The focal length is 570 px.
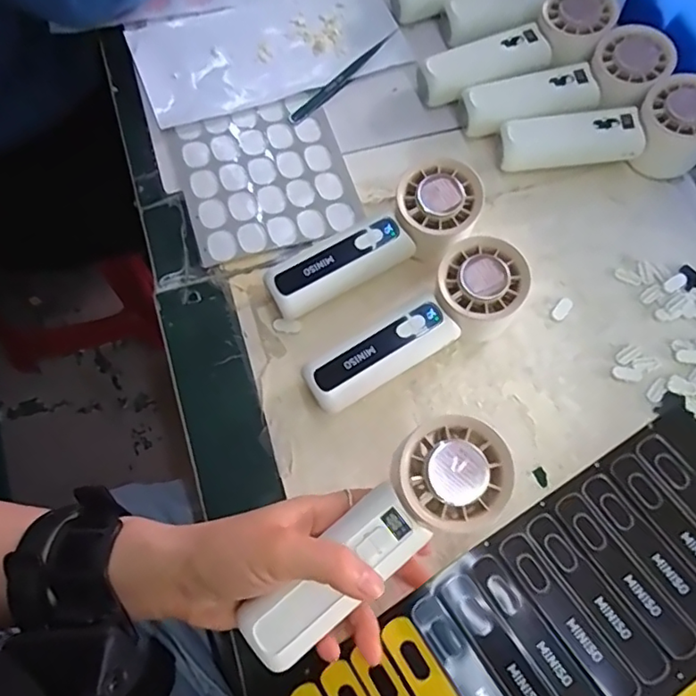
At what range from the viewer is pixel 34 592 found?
28.5 cm

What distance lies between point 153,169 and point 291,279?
0.169m

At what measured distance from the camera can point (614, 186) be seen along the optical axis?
1.539 feet

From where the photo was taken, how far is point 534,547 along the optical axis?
311mm

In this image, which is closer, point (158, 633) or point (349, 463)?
point (349, 463)

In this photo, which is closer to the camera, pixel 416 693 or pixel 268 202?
pixel 416 693

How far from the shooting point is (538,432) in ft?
1.247

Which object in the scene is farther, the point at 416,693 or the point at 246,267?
the point at 246,267

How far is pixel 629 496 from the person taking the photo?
319mm

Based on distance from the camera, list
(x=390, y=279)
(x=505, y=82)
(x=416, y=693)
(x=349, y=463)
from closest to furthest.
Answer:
(x=416, y=693)
(x=349, y=463)
(x=390, y=279)
(x=505, y=82)

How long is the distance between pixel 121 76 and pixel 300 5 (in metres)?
0.180

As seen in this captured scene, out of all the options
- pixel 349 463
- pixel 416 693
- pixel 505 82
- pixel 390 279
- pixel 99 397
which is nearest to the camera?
pixel 416 693

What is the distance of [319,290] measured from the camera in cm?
38.4

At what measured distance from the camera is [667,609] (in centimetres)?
29.5

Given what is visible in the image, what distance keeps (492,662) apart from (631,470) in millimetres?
131

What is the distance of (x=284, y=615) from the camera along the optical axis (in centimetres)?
26.9

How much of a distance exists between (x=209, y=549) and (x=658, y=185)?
441 mm

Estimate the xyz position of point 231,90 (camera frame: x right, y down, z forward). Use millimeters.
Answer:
(-100, -220, 488)

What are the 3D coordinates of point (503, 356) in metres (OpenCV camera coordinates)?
(0.109, 0.006, 0.402)

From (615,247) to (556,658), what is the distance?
11.81 inches

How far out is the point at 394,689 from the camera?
28.7 cm

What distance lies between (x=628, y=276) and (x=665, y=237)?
0.164 feet

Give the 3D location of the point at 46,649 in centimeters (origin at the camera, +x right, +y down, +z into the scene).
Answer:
(-14.8, 14.8, 27.3)
